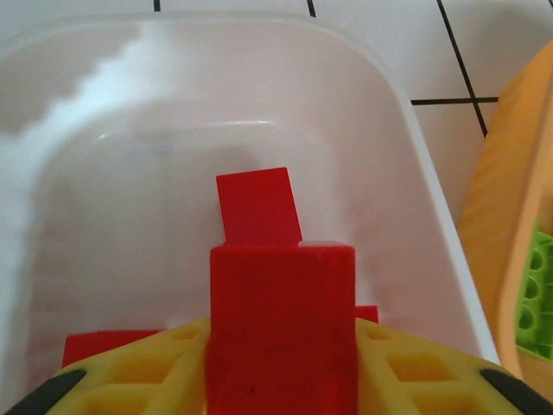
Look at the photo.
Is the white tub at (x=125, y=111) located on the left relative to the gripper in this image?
yes

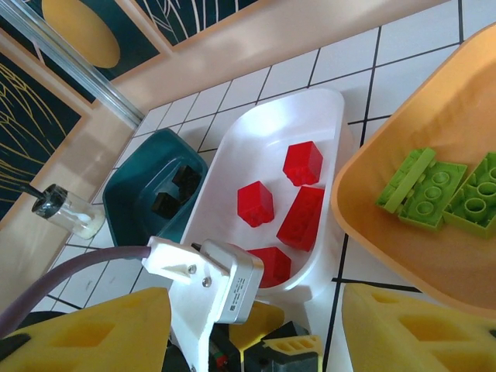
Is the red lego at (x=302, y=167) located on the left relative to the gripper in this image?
no

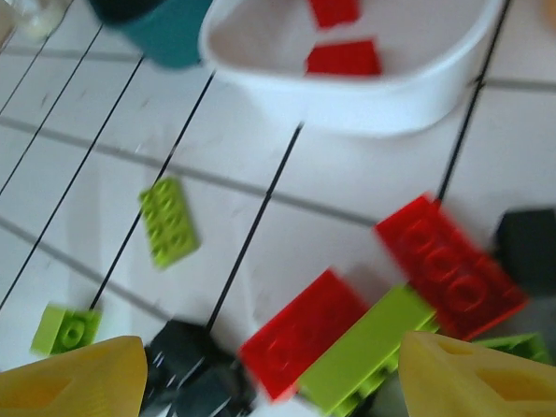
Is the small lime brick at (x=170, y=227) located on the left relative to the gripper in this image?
yes

